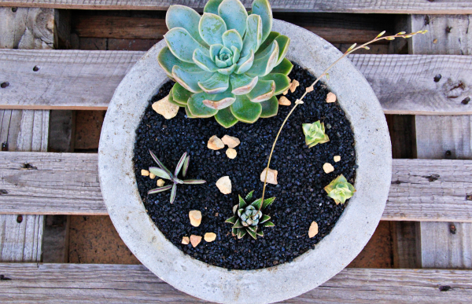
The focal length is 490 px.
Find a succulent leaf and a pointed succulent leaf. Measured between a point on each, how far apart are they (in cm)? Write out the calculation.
Succulent leaf: pixel (184, 20), depth ≈ 53.5 cm
Pointed succulent leaf: pixel (252, 35), depth ≈ 51.4 cm
Difference across the image ≈ 7.7 cm
Depth difference = 53.5 − 51.4 = 2.1 cm
Total distance = √(difference across the image² + depth difference²) = √(7.7² + 2.1²) = 8.0 cm
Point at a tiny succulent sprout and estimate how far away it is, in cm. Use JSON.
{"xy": [172, 176], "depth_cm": 55.9}
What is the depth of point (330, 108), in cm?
58.2
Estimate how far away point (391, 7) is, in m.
0.637
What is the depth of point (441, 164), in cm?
63.1
